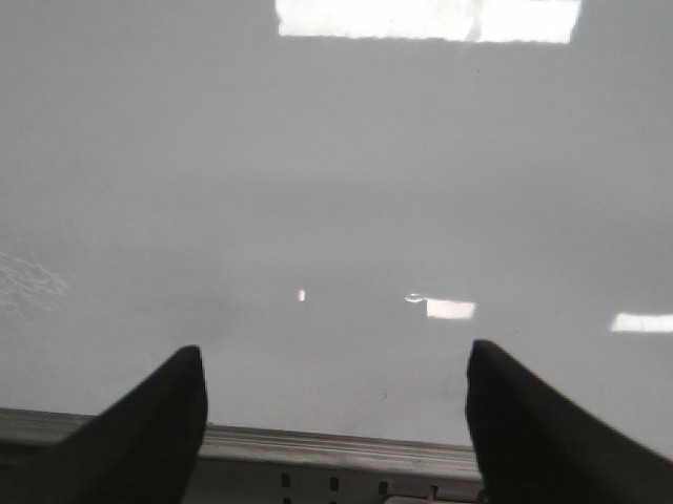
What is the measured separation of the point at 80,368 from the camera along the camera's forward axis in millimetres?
320

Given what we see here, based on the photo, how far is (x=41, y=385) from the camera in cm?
32.1

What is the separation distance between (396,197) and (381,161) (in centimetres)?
2.4

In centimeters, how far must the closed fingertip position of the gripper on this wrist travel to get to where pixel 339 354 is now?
19.8

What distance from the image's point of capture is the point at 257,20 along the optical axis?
30.4cm

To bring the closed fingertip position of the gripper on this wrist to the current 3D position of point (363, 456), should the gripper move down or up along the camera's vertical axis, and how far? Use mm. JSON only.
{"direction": "down", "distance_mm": 97}

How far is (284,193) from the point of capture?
0.31 meters

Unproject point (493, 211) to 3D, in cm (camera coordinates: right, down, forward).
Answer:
(9.0, -1.7, 30.4)

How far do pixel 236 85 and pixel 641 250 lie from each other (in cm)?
25.7

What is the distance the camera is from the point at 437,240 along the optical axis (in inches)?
12.07

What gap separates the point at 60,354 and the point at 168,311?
0.07 meters

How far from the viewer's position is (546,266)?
30.4cm

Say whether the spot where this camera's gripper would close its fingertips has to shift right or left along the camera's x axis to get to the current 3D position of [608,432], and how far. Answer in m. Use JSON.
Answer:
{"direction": "right", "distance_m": 0.040}

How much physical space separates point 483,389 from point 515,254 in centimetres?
21.4

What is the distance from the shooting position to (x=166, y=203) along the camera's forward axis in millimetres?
314

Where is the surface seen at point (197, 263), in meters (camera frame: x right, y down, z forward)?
(-0.087, 0.013, 0.314)

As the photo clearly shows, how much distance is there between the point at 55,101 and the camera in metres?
0.31

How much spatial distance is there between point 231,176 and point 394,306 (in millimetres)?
125

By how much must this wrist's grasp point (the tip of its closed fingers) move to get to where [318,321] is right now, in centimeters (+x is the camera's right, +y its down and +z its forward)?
(-1.4, 1.7, 19.4)

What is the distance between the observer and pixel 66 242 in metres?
0.32

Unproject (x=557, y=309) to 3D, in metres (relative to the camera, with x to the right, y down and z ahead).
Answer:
(0.128, 0.040, 0.305)

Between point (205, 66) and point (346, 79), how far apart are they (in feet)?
0.28
